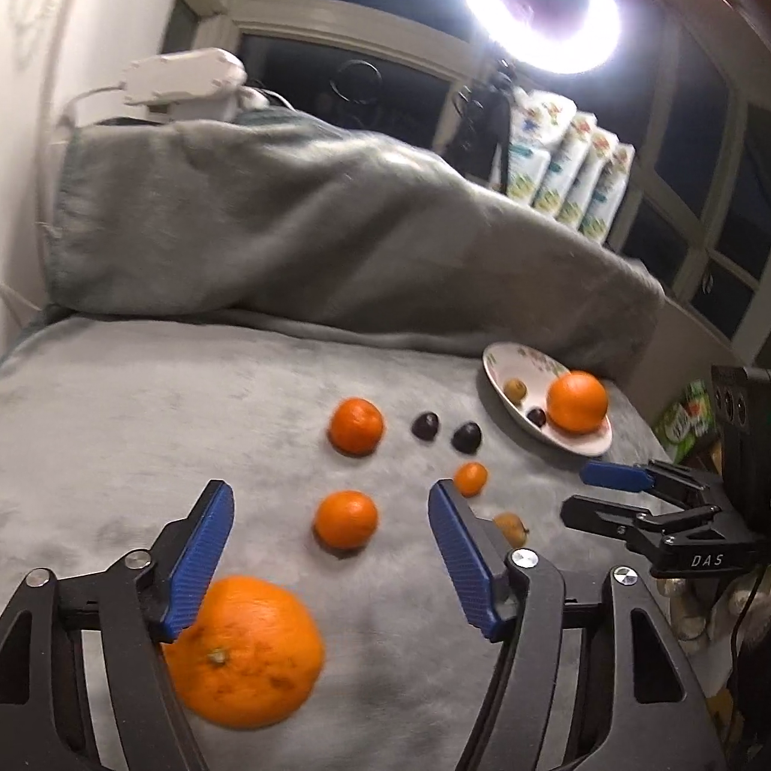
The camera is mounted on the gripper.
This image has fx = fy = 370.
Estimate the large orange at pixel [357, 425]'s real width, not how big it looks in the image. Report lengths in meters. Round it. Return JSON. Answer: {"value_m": 0.04}
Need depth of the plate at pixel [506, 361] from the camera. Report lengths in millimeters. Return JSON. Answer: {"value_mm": 399}
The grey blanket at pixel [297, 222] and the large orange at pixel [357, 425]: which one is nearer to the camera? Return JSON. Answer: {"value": "large orange"}
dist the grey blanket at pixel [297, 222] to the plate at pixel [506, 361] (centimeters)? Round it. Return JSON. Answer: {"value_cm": 28}
